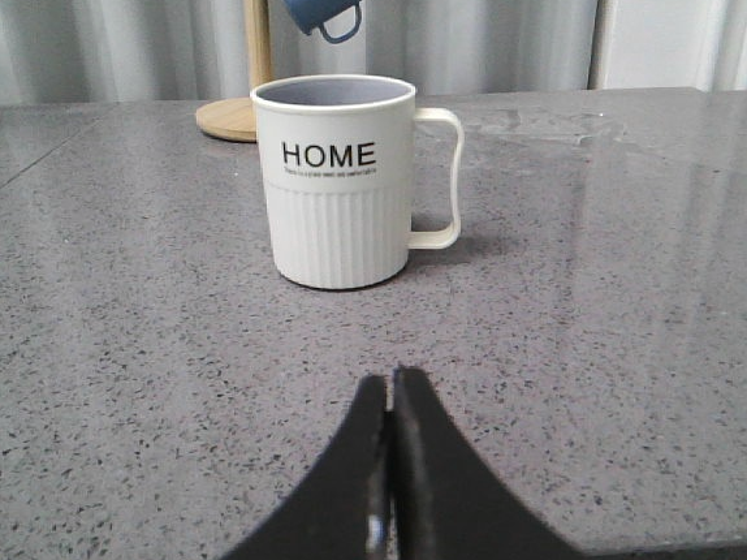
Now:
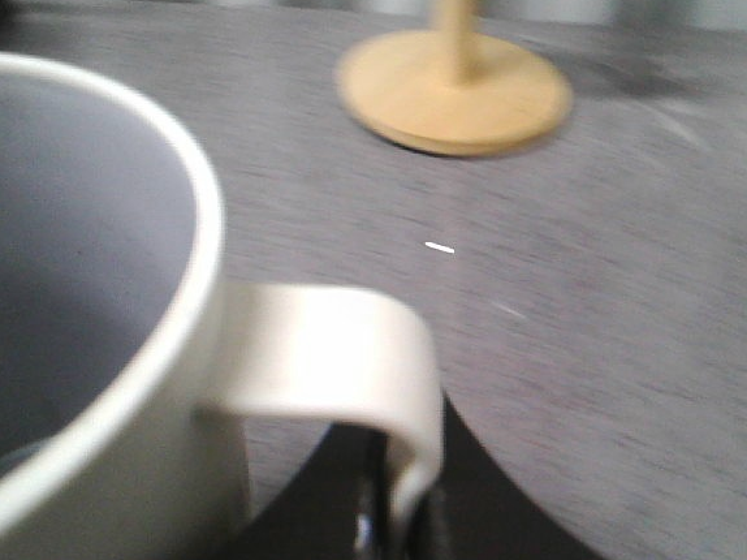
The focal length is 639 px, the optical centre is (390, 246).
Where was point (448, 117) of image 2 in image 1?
[254, 124]
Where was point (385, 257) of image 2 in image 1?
[218, 173]
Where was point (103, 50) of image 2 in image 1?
[30, 122]
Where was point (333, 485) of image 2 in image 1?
on the gripper
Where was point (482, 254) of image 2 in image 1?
hidden
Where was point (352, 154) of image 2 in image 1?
[199, 146]
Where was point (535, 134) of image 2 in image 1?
hidden
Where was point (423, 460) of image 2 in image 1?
moved
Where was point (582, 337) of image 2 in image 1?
hidden
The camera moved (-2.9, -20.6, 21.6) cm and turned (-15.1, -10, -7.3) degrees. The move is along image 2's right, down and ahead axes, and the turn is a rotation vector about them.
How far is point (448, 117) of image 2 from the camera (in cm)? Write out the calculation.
Match in image 1: (254, 124)
Lens distortion: small
Corrected for the turn = (254, 124) rotated by (15.1, 10, 7.3) degrees = (390, -71)
Disparity in y = -71 - 117 = -188 px
Pixels from centre = -71 - 246 = -317 px
Depth = (focal length * move down - pixels from centre * move ahead) / disparity = (639 * (-20.6) - (-317) * 21.6) / (-188) = (-13163.4 - (-6847.2)) / (-188) = -6316.2 / (-188) = 33.6 cm
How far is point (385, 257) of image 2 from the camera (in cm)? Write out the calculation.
Match in image 1: (218, 173)
Lens distortion: small
Corrected for the turn = (218, 173) rotated by (15.1, 10, 7.3) degrees = (348, -18)
Disparity in y = -18 - 257 = -275 px
Pixels from centre = -18 - 246 = -264 px
Depth = (focal length * move down - pixels from centre * move ahead) / disparity = (639 * (-20.6) - (-264) * 21.6) / (-275) = (-13163.4 - (-5702.4)) / (-275) = -7461 / (-275) = 27.1 cm
